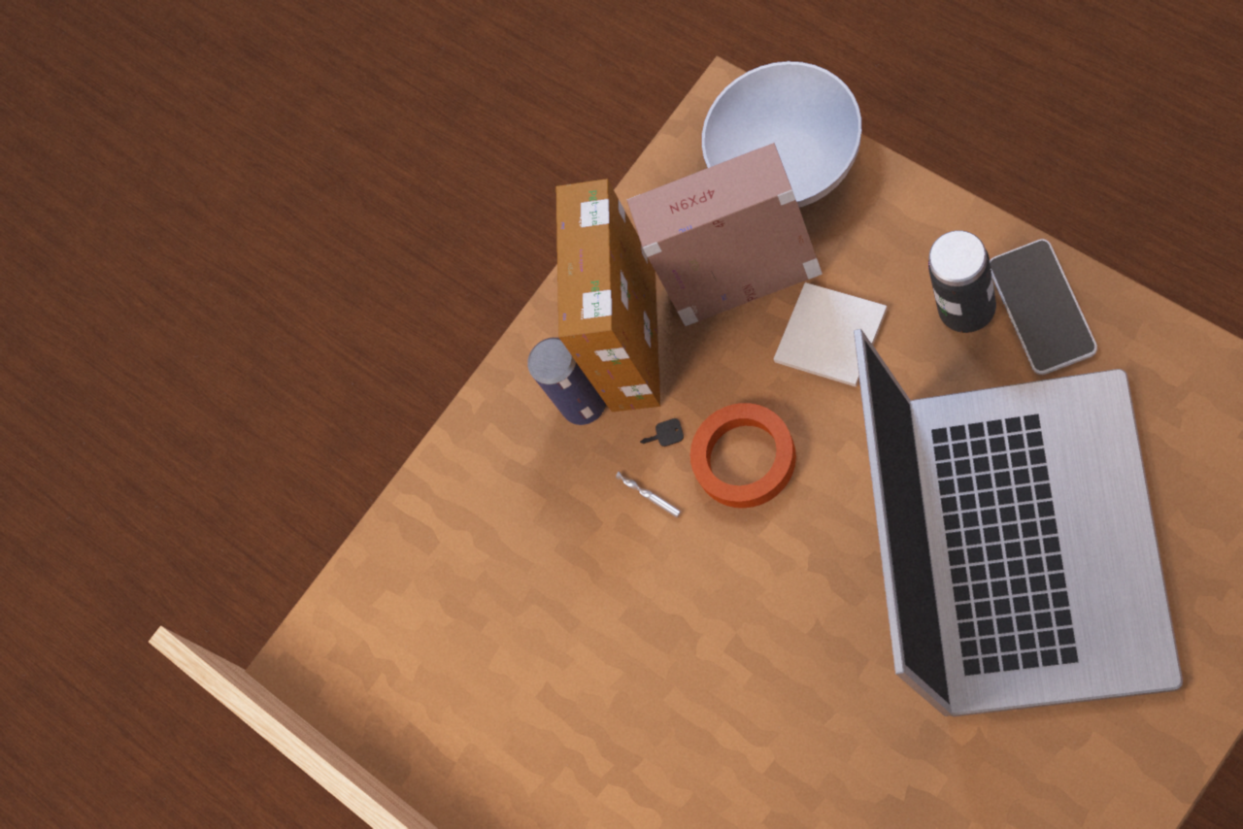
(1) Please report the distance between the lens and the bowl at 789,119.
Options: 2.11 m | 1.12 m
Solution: 2.11 m
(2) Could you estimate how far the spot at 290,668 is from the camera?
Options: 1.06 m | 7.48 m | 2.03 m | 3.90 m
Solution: 2.03 m
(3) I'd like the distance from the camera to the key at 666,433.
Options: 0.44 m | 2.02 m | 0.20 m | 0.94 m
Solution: 2.02 m
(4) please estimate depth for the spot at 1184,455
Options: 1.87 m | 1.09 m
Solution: 1.87 m
